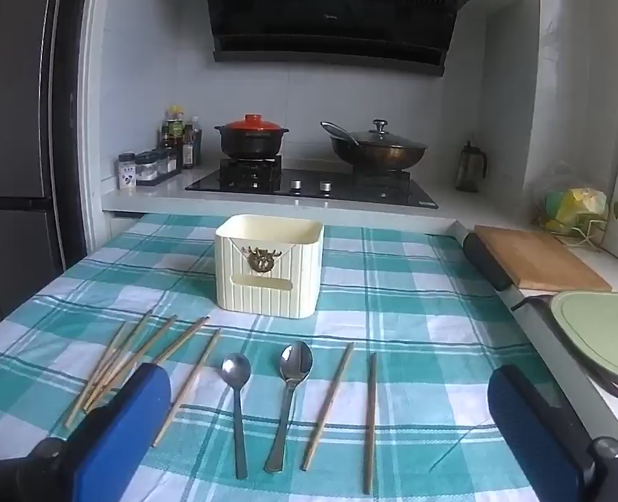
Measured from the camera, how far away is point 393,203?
1.083 m

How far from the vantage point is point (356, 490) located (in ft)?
1.009

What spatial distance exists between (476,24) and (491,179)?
67.2 centimetres

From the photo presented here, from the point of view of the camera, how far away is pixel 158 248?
825mm

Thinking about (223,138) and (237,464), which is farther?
(223,138)

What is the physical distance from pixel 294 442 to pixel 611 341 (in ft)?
1.457

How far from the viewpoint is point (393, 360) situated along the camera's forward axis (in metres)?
0.507

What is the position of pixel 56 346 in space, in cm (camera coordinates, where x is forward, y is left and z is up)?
(46.5, 37.1, -13.8)

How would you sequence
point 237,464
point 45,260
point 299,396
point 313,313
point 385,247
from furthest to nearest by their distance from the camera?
point 45,260, point 385,247, point 313,313, point 299,396, point 237,464

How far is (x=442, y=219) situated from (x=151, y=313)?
2.467ft

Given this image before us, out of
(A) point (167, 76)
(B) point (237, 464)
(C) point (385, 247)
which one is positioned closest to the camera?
(B) point (237, 464)

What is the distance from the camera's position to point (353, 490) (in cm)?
30.8

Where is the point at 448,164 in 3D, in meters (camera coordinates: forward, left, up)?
(1.477, -0.568, 0.355)

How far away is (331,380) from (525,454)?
40.0 cm

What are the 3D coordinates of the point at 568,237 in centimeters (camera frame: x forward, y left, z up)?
(85.9, -68.9, 3.7)

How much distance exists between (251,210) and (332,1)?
0.794 meters

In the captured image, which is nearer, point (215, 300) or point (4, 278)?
point (215, 300)

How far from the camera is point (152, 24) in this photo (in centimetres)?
113.6

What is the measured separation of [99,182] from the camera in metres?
1.011

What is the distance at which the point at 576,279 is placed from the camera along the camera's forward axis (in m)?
0.588

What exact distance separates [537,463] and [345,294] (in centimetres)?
60.8

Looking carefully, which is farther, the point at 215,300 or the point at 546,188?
the point at 546,188

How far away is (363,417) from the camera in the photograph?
404 mm
